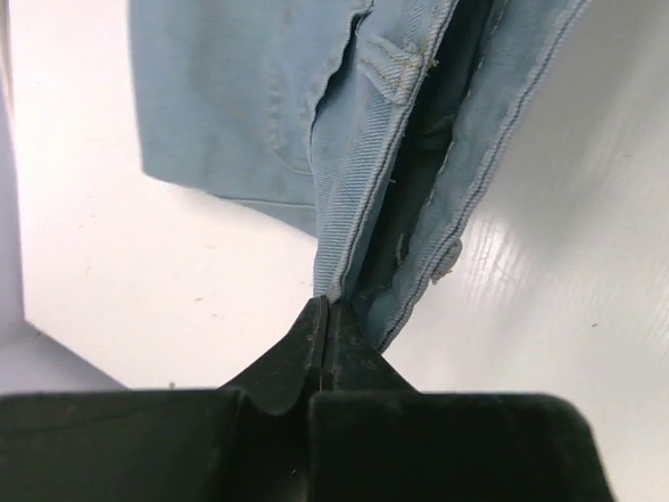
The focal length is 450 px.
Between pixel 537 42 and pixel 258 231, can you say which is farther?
pixel 258 231

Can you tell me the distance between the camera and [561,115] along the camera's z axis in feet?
0.759

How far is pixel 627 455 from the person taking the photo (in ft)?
0.816

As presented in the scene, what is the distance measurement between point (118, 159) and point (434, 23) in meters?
0.369

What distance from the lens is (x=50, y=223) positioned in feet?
1.637

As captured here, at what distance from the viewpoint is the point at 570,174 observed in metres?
0.235

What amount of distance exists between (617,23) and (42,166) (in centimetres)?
52.3

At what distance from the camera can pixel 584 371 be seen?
9.90 inches

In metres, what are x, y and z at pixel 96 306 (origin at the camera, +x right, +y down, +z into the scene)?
(-0.259, 0.061, 0.489)

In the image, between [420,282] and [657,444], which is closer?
[420,282]

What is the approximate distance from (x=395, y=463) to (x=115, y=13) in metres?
0.449

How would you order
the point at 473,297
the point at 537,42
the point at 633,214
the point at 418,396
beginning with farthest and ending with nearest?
the point at 473,297
the point at 633,214
the point at 537,42
the point at 418,396

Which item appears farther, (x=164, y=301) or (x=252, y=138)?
(x=164, y=301)

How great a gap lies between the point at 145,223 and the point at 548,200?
34.2 cm

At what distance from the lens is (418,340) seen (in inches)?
11.83

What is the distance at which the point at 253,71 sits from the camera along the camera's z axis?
0.314m

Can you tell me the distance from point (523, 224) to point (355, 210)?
0.155m

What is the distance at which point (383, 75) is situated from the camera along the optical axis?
0.135 meters

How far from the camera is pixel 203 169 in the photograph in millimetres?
342

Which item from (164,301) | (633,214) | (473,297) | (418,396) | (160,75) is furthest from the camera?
(164,301)

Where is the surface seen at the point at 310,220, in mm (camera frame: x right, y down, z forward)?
(-17, -22, 317)

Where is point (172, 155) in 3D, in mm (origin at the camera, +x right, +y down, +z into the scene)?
(-126, -74, 351)

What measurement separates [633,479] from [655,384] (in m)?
0.063
